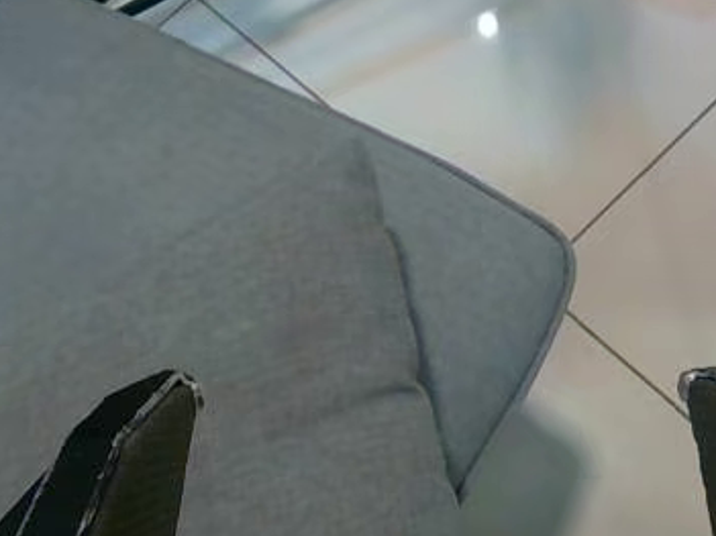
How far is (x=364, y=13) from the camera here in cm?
91.1

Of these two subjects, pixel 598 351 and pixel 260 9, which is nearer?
pixel 598 351

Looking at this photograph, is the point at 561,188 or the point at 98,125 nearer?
the point at 98,125

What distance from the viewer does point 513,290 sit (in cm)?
45.2

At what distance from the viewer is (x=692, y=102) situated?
2.646 ft

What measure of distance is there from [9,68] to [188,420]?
1.581 feet

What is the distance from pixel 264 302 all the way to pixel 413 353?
0.069 m

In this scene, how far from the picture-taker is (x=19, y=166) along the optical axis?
483 millimetres

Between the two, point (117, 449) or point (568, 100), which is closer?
point (117, 449)

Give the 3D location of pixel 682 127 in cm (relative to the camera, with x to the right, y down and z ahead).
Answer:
(31.4, -13.6, 80.0)

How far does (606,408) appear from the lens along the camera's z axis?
742mm

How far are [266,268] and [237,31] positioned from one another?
2.031ft

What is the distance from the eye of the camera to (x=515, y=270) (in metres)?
0.452

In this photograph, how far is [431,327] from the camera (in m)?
0.430

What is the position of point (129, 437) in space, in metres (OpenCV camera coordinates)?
(-0.025, 0.018, 0.089)

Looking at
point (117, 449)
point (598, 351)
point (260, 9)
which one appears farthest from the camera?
point (260, 9)

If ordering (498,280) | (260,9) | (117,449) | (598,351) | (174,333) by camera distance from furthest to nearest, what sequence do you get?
(260,9) > (598,351) > (498,280) > (174,333) > (117,449)

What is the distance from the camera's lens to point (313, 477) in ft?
0.946

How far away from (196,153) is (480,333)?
6.91 inches

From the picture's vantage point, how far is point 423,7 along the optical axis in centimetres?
89.8

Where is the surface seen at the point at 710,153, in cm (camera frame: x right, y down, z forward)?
(33.8, -10.9, 79.0)

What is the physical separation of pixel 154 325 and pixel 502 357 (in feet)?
0.592

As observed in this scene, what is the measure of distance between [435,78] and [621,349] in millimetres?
335
